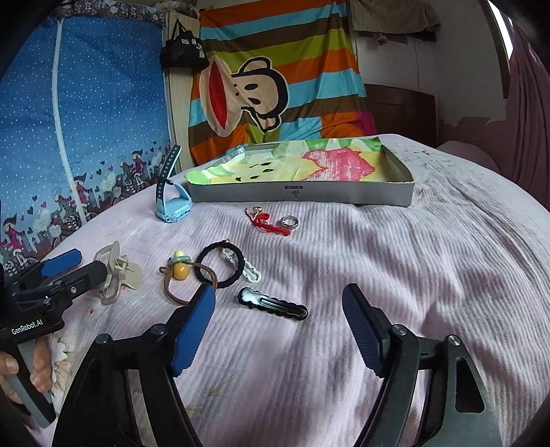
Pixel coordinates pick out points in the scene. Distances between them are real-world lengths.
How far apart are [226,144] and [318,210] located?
1.22 metres

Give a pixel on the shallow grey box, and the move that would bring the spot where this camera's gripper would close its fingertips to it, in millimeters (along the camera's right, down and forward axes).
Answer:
(309, 197), offset (42, -81, 135)

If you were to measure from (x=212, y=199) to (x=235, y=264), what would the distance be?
0.15 m

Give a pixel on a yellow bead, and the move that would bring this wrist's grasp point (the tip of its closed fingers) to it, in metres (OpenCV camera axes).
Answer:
(181, 270), offset (-0.092, 0.001, 0.058)

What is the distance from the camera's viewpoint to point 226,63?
3.845 ft

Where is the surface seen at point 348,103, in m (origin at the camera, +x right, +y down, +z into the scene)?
(0.492, -0.881, 1.194)

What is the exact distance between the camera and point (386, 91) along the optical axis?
1179 mm

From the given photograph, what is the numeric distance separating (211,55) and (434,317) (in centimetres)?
179.9

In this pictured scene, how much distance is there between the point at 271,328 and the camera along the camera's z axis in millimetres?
142

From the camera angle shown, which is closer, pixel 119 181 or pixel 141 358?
pixel 141 358

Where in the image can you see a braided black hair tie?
(220, 263)

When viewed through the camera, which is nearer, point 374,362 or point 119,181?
point 374,362

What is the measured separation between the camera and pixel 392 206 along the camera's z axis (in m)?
0.24

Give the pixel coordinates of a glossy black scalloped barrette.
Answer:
(273, 304)

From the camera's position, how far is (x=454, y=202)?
8.29 inches

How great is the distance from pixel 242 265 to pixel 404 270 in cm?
14.3

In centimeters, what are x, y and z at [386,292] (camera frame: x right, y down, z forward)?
(8.3, 4.6, 14.0)

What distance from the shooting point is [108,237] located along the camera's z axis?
215mm

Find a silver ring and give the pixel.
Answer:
(289, 221)

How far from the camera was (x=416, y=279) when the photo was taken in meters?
0.14

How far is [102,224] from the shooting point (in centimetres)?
23.2

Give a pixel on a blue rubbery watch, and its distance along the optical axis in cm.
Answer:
[170, 203], 28.2 cm

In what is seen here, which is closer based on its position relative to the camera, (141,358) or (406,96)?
(141,358)
